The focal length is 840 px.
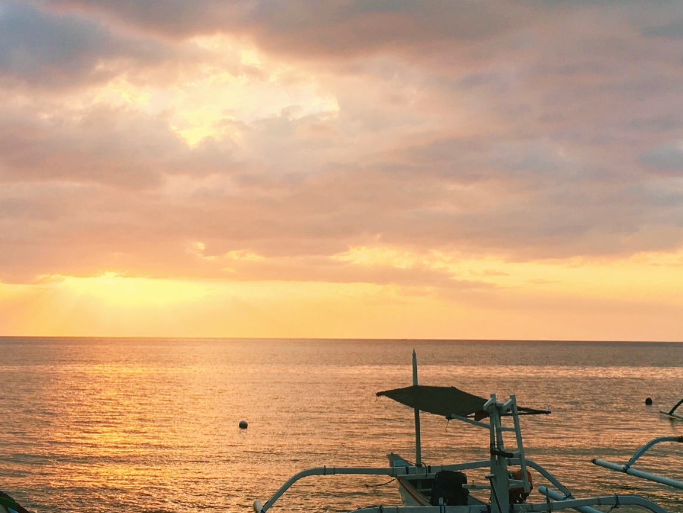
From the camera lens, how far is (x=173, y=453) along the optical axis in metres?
37.6

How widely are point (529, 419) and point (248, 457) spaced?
25804 mm

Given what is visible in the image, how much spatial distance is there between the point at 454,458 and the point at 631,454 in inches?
329

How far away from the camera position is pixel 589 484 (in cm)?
2958

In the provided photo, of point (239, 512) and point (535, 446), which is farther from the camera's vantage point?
point (535, 446)

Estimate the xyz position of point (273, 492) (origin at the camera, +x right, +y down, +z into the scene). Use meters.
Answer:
(-2.27, 7.88, 27.78)

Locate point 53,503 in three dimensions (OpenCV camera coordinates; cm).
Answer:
(-880, 757, 2534)

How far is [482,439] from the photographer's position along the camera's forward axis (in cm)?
4837

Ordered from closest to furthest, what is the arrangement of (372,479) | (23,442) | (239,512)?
1. (239,512)
2. (372,479)
3. (23,442)

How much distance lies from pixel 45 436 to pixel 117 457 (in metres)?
8.89

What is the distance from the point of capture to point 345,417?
55.5 meters

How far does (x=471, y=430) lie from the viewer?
53.7 metres

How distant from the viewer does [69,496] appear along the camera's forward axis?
26.5m

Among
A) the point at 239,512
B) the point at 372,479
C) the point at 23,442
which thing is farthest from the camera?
the point at 23,442

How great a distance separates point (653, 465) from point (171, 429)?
2615 cm

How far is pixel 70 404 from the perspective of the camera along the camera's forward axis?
6309 centimetres

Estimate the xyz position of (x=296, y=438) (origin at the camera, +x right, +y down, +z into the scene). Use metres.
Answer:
(-2.37, 9.59, 43.78)

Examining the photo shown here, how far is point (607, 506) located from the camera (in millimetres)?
18344

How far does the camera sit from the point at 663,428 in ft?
169

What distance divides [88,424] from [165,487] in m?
22.8

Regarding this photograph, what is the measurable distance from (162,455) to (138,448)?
279cm

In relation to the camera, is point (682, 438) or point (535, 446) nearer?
point (682, 438)
